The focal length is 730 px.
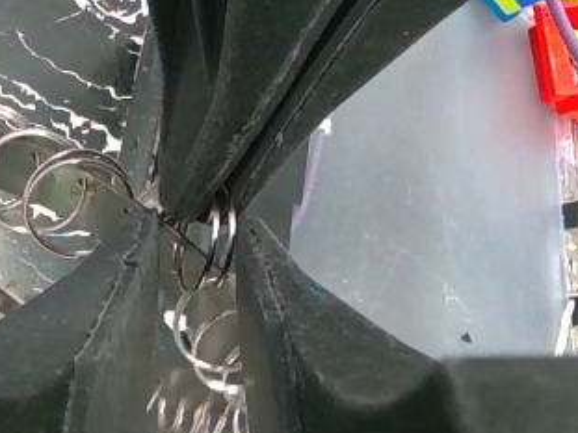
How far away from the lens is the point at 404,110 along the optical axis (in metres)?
0.699

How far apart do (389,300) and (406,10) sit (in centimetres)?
52.8

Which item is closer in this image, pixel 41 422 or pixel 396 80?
pixel 41 422

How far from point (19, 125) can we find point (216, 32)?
338mm

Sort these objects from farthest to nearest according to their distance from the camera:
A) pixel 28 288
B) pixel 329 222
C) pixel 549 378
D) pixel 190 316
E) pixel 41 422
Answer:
pixel 329 222 → pixel 190 316 → pixel 28 288 → pixel 41 422 → pixel 549 378

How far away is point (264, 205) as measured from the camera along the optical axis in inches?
21.63

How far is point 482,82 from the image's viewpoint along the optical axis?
0.803 meters

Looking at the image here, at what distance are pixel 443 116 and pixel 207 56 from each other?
645mm

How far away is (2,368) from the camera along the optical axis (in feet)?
0.232

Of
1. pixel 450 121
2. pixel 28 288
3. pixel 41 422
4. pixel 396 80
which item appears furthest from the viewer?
pixel 450 121

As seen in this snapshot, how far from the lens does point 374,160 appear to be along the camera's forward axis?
651 millimetres

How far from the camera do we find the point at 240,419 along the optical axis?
1.604ft

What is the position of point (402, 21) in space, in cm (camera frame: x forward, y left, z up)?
(10.6, -1.6, 2.8)

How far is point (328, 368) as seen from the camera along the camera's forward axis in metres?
0.075

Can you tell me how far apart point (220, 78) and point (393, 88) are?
60.2cm

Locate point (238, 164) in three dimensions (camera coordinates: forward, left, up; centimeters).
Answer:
(13.2, 0.9, 1.0)

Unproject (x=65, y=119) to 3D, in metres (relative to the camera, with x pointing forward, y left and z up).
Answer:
(0.449, 0.142, 0.061)

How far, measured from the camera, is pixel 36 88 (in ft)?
1.439

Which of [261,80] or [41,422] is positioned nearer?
[41,422]

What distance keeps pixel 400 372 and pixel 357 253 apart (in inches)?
21.00

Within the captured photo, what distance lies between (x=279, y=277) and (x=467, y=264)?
0.622 m

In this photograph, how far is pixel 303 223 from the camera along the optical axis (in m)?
0.574

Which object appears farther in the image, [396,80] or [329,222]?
[396,80]
